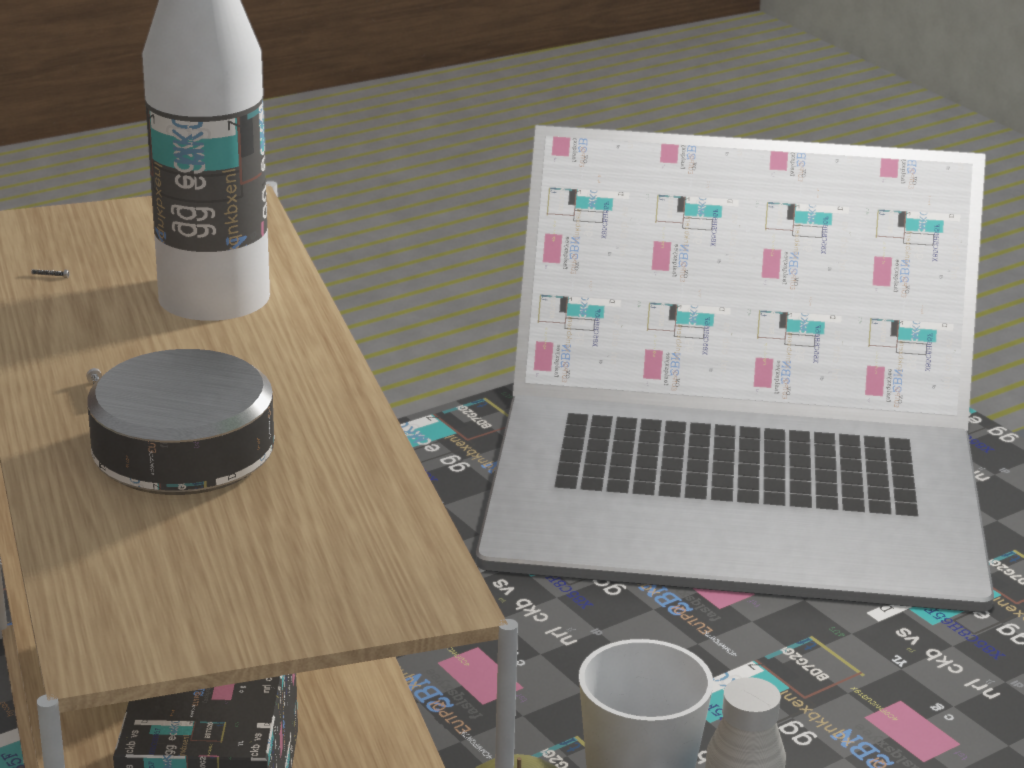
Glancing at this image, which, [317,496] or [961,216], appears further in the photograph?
[961,216]

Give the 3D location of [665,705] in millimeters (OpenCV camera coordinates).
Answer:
(89, 186, 1184)

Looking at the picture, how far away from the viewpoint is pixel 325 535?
35.69 inches

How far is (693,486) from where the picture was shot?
1502 millimetres

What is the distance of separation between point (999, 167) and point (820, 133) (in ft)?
1.348

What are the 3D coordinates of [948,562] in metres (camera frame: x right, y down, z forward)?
(0.303, 0.124, 1.423)

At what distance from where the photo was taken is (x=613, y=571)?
140.7 cm

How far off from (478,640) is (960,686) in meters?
0.564

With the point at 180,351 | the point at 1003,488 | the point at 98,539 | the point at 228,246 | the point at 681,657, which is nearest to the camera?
the point at 98,539

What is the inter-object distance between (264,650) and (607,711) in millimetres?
332

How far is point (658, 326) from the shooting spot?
1.616 metres

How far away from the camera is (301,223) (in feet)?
13.603

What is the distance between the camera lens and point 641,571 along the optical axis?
1406 mm

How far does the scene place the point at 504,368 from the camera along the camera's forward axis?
3619mm

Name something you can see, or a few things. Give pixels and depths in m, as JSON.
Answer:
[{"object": "can", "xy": [181, 421], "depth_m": 0.922}]

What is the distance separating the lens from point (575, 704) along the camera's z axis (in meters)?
1.291

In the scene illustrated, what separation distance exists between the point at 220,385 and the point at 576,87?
13.110 feet

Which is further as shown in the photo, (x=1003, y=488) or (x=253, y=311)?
(x=1003, y=488)
